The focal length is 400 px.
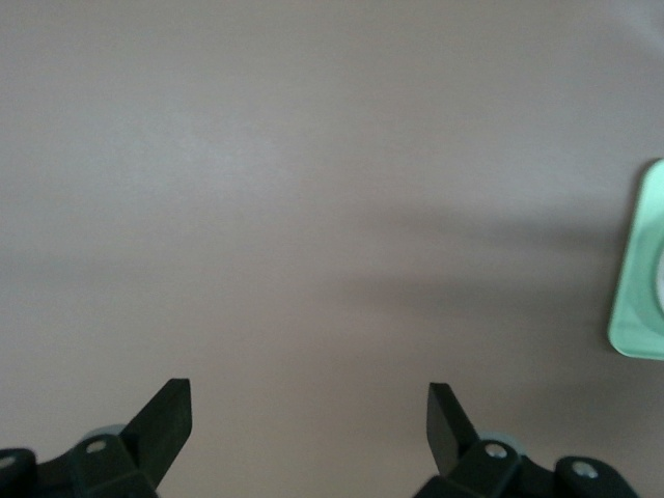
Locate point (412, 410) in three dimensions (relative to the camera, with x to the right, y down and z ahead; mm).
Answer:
(108, 220, 561)

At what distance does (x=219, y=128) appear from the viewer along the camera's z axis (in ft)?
1.644

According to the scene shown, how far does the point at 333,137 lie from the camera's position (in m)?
0.505

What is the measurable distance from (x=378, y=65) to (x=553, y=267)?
0.347m

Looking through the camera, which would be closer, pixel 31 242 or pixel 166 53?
pixel 166 53

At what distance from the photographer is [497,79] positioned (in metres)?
0.496

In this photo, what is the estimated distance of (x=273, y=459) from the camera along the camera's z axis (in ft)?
1.868

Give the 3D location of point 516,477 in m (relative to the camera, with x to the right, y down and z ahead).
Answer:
(0.044, 0.055, 0.098)

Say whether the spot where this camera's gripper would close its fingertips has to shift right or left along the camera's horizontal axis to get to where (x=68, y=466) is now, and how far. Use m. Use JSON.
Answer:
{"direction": "left", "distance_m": 0.057}

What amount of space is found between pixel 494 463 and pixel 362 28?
0.504m

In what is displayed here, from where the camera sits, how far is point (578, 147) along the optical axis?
510 mm

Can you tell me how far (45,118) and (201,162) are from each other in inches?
7.88

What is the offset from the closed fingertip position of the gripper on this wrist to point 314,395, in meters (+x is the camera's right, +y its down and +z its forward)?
(-0.018, 0.135, 0.392)

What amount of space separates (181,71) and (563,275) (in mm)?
558

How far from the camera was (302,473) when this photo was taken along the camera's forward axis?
573 millimetres

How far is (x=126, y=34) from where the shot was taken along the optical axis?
0.483 meters

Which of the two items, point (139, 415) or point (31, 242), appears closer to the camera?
point (139, 415)

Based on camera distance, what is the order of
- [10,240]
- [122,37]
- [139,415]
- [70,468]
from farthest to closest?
[10,240]
[122,37]
[139,415]
[70,468]

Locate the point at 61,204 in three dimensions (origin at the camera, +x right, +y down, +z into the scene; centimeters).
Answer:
(-35.2, -6.3, 51.3)

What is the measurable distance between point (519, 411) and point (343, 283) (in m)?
0.310

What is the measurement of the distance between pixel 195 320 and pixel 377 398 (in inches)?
10.67

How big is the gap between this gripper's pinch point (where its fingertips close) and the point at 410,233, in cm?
38.6

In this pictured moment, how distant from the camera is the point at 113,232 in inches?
20.44

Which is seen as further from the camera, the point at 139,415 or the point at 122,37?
the point at 122,37

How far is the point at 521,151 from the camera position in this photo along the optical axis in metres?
0.510

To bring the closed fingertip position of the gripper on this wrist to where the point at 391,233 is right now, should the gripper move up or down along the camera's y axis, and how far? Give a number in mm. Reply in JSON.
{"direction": "up", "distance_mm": 88}

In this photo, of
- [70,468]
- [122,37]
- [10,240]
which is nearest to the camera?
[70,468]
